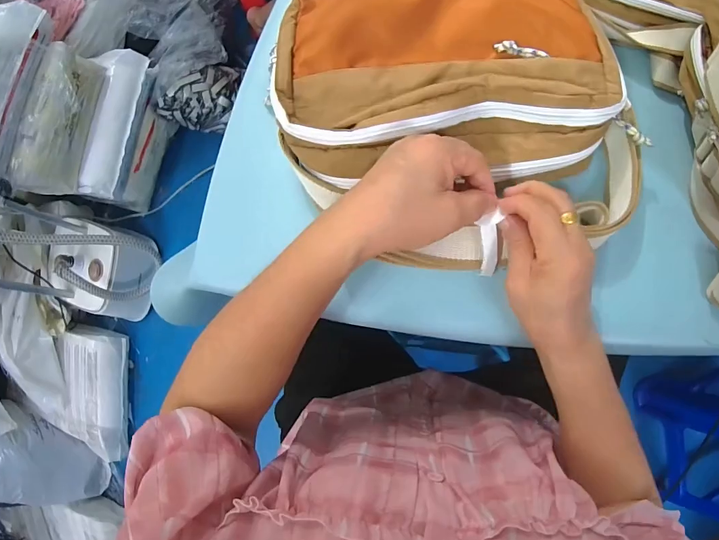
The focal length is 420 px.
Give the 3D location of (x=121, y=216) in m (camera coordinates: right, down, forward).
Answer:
(-0.822, -0.154, 1.242)

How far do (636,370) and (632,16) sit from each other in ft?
3.450

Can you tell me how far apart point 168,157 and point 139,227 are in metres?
0.247

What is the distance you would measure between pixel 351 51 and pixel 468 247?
181 millimetres

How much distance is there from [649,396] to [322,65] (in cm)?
115.5

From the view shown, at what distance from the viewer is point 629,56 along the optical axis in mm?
320

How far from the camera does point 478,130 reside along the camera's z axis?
304 mm

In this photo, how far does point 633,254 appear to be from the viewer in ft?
0.999

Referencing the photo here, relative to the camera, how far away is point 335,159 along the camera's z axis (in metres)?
0.296

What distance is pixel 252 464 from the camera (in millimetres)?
273

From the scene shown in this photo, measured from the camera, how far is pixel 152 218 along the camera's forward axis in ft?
4.006

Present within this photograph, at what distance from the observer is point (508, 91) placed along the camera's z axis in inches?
10.91

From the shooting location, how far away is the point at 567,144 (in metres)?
0.284

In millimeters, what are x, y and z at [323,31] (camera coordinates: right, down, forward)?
(-37, -188, 294)

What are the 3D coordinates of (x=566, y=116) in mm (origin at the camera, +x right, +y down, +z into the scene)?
(157, -118, 276)

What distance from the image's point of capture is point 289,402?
58.4cm
